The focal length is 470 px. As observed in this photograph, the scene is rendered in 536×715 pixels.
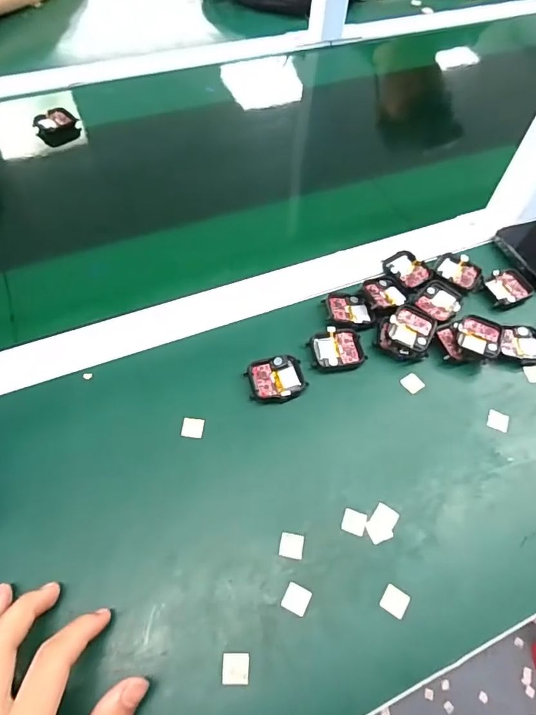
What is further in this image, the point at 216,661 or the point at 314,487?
the point at 314,487

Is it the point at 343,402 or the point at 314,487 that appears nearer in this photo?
the point at 314,487

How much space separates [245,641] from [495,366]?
0.984 ft

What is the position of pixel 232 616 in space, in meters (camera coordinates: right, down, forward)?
(-0.023, 0.167, 0.303)

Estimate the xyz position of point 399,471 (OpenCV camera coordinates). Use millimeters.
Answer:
(101, 88, 362)

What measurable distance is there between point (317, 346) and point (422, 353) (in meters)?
0.090

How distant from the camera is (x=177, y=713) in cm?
27.6

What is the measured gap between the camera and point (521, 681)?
2.957 feet

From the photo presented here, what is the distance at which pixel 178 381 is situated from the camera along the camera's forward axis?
0.393 meters

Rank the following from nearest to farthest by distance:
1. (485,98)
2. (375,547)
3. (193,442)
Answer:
(375,547), (193,442), (485,98)

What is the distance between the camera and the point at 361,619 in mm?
305

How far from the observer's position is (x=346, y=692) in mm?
281

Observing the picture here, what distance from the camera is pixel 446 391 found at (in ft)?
1.314

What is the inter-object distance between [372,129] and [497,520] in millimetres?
1269

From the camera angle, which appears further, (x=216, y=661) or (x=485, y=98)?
(x=485, y=98)

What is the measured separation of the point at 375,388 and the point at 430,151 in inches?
40.58

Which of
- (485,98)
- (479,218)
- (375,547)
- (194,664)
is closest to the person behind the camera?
(194,664)

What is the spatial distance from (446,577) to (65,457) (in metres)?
0.284

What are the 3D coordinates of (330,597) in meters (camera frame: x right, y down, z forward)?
(0.041, 0.159, 0.311)

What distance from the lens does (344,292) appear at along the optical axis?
446 mm

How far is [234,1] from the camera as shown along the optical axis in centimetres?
82.7

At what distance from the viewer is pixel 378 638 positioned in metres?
0.300

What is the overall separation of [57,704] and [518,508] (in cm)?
32.3
